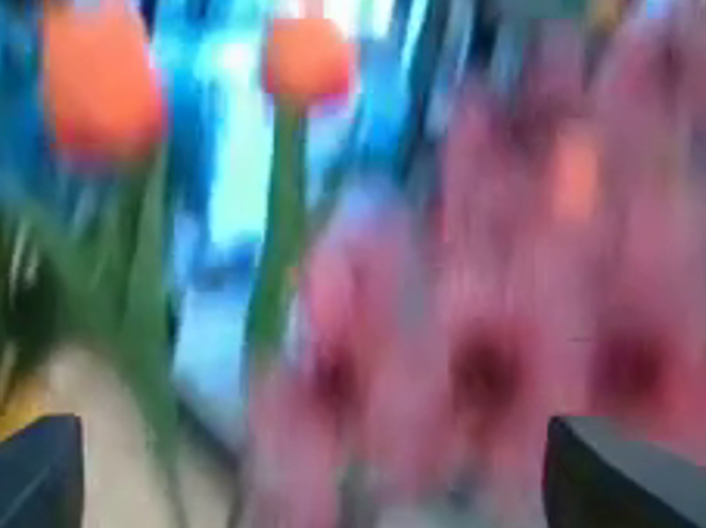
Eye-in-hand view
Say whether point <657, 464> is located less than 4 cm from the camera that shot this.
No.
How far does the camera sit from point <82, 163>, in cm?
~29.4 cm.
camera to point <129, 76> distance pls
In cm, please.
~29.1 cm.
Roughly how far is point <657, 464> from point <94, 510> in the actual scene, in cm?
~53.8 cm.
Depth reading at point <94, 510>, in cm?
~58.6 cm.
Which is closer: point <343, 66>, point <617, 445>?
Point <617, 445>.
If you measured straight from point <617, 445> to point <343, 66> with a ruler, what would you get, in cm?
~26.3 cm.
